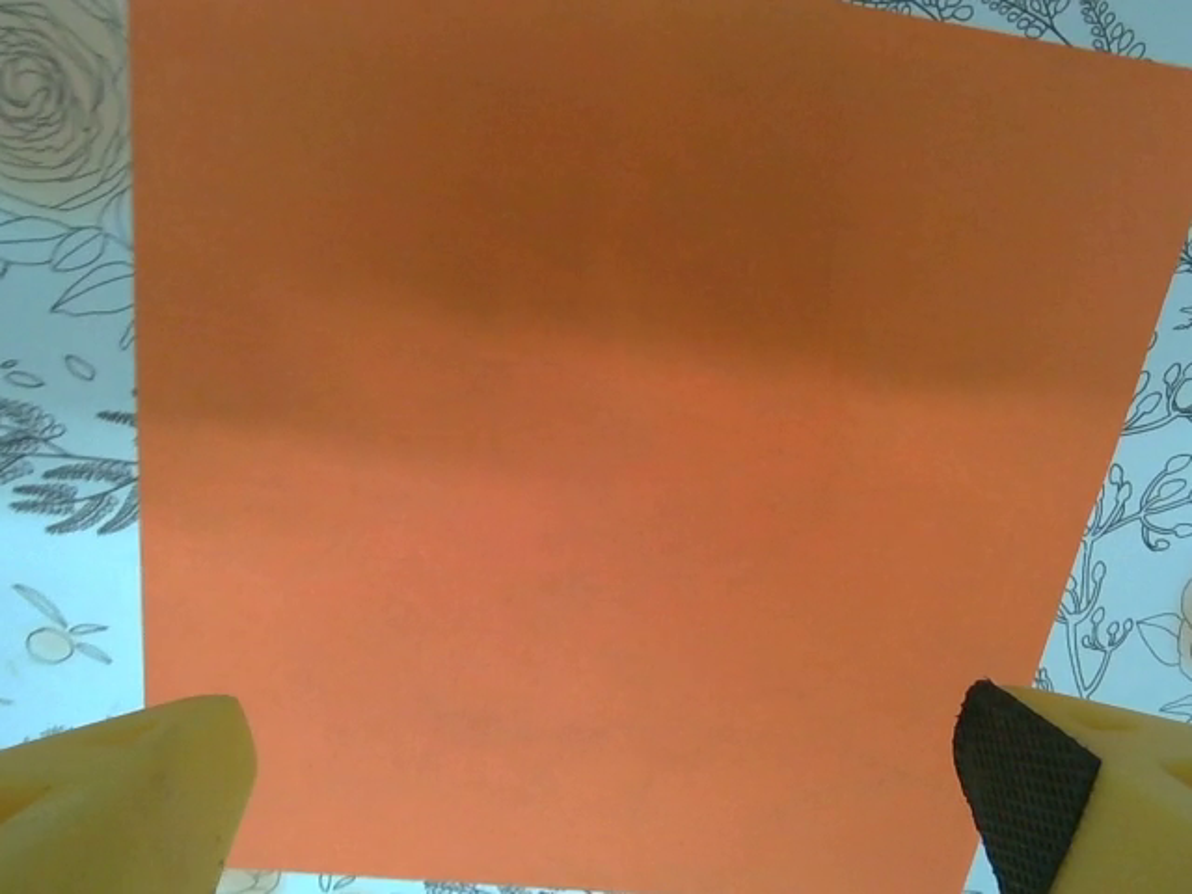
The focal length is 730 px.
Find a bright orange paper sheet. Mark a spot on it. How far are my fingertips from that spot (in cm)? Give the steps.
Where the fingertips would meet: at (610, 723), depth ≈ 9.3 cm
Bright orange paper sheet: at (639, 373), depth ≈ 13.7 cm
Forward = object depth − fingertip depth = 13.7 − 9.3 = 4.4 cm
Right of the fingertips ≈ 0.6 cm
Down from the fingertips ≈ -4.9 cm
Total distance = √(forward² + right² + down²) = √(4.4² + 0.6² + (-4.9)²) = 6.6 cm
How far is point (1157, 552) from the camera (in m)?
0.154
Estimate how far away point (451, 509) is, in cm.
14.2
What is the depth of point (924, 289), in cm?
13.6
